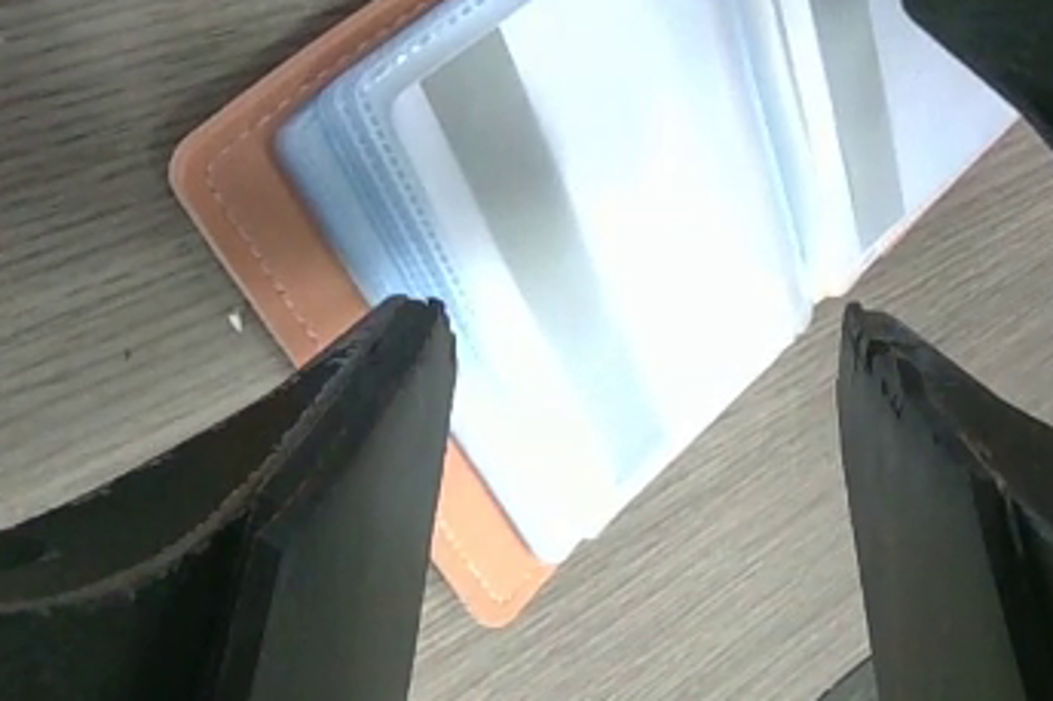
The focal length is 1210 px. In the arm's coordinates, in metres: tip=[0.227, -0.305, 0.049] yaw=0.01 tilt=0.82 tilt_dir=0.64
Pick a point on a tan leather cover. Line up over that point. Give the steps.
Tan leather cover: pixel (224, 172)
Going straight down, the gripper lands at: (499, 242)
Offset right in the image ≈ -0.035 m
Offset up in the image ≈ 0.019 m
Image right, in the arm's axes = (cos(yaw), sin(yaw)) = (cos(0.01), sin(0.01)) = (1.000, 0.010)
Image up, in the arm's axes = (-sin(yaw), cos(yaw)) = (-0.010, 1.000)
Move = offset right · image right + offset up · image up = -0.035 · (1.000, 0.010) + 0.019 · (-0.010, 1.000) = (-0.035, 0.019) m
Target = tip + move = (0.227, -0.305) + (-0.035, 0.019) = (0.192, -0.286) m
Distance to move = √((-0.035)² + 0.019²) = 0.040 m
Lined up before the move (within 0.02 m)? 0.040 ≥ 0.02, so no
